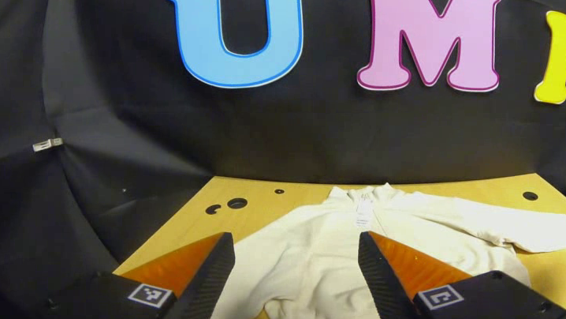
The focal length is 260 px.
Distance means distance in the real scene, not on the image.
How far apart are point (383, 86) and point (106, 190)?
33.55 inches

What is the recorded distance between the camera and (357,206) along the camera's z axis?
1.857 feet

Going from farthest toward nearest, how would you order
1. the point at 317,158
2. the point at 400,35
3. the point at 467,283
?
the point at 317,158
the point at 400,35
the point at 467,283

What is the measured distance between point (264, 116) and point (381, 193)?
36.2cm

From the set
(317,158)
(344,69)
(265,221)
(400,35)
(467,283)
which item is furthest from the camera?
(317,158)

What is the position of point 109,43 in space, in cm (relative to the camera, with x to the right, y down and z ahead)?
(-51.8, -35.3, 53.0)

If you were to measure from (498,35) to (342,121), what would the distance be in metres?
0.430

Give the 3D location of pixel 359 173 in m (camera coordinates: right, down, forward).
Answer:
(0.200, 0.045, 0.647)

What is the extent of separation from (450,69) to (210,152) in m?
0.654

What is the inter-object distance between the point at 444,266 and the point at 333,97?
0.470 m

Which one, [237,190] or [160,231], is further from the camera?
[237,190]

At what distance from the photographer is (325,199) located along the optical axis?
62.0cm

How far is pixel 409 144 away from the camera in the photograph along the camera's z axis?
0.553 m

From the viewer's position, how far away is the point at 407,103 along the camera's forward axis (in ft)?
1.589

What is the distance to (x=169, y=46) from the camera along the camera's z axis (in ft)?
1.671

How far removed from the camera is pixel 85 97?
582 mm

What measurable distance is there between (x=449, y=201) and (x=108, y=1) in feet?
3.551

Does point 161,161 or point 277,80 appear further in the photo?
point 161,161

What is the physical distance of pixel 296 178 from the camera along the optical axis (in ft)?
2.302

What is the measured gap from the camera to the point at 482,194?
49.9cm

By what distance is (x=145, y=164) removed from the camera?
28.54 inches

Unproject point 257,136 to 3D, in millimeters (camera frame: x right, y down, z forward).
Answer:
(-65, -63, 632)

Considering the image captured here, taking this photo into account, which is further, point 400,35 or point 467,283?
point 400,35
